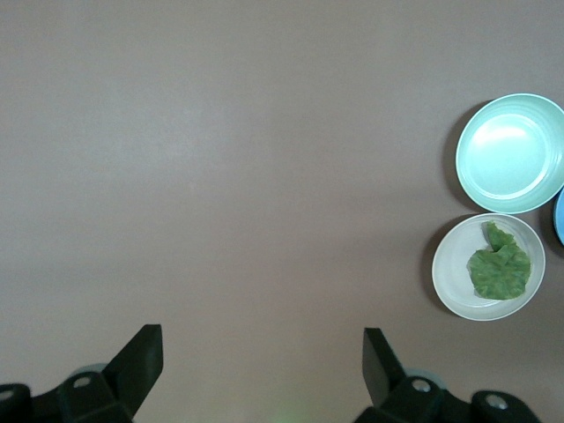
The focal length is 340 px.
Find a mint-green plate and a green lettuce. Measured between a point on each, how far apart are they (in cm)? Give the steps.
Mint-green plate: at (509, 152), depth ≈ 58.2 cm
Green lettuce: at (500, 269), depth ≈ 60.9 cm
Gap across the image ≈ 20.6 cm
Depth gap = 60.9 - 58.2 = 2.7 cm
Straight-line distance = sqrt(gap across the image^2 + depth gap^2) = sqrt(20.6^2 + 2.7^2) = 20.8 cm
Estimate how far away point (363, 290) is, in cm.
63.1
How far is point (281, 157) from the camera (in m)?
0.593
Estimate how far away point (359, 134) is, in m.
0.586
